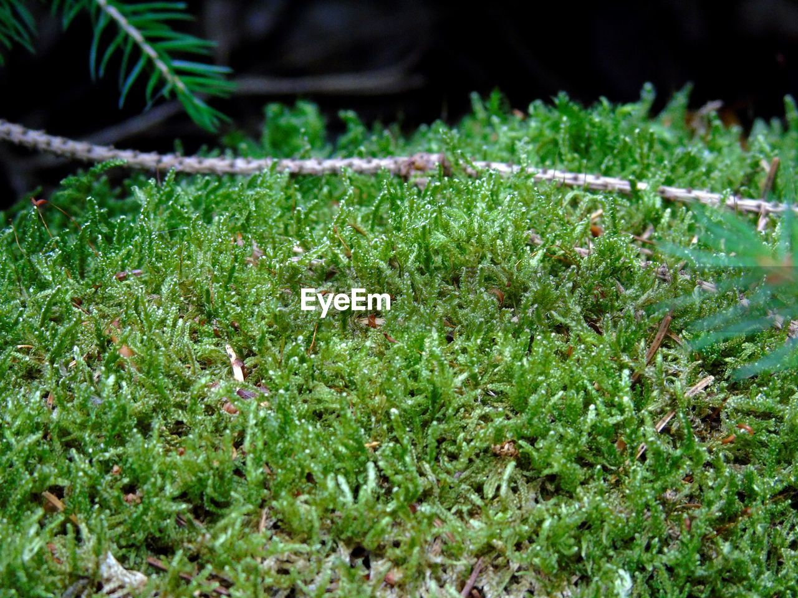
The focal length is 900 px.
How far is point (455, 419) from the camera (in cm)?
22.1
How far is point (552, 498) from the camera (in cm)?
21.4
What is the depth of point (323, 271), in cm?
25.8
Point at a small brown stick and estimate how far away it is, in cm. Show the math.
Position in the image: (656, 342)
Edges: (634, 383), (673, 310)
Apparent size = √((673 − 634)² + (383 − 310)²) = 83 px
Physical size ≈ 2.2 cm
Distance from the camera = focal length × physical size / apparent size = 900 × 2.2 / 83 = 23.9 cm
